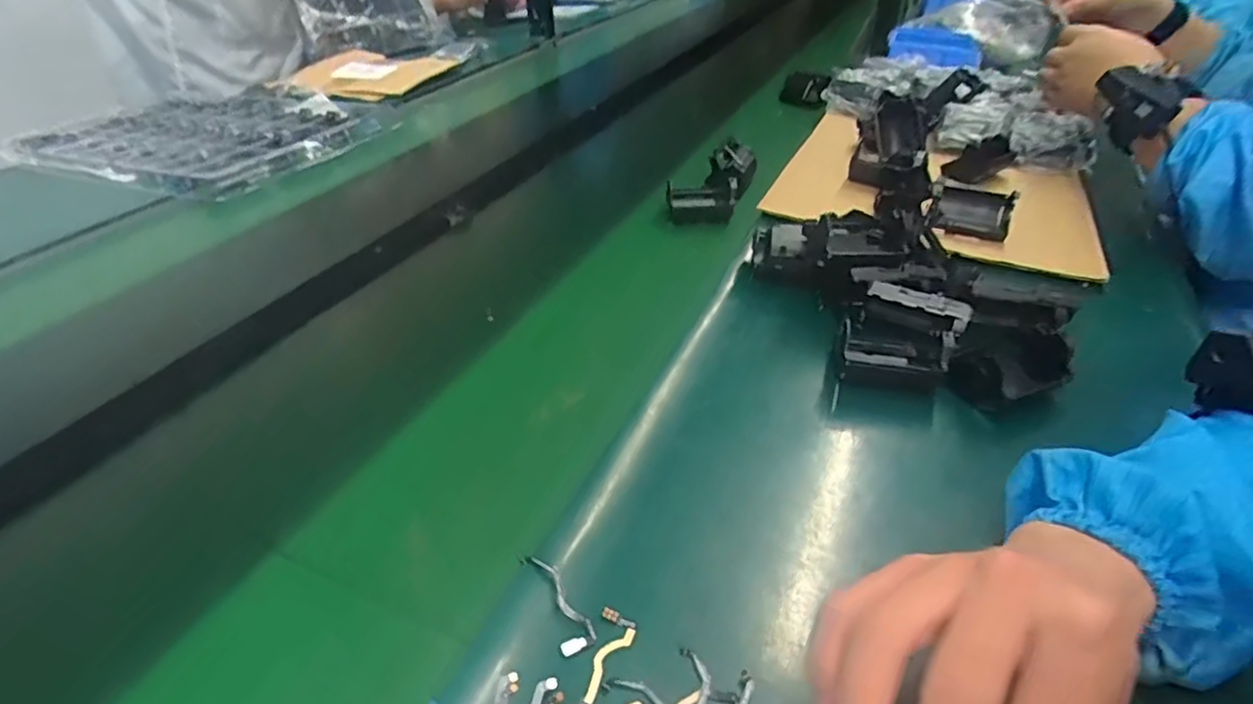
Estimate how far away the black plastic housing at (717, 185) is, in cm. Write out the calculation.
Edges: (671, 221), (756, 158)
Actual size ≈ 11.2 cm
Size in the image = √((756 - 671)² + (221 - 158)²) = 106 px
Focal length ≈ 640 px
Distance from the camera = focal length × actual size / size in the image = 640 × 11.2 / 106 = 67.6 cm
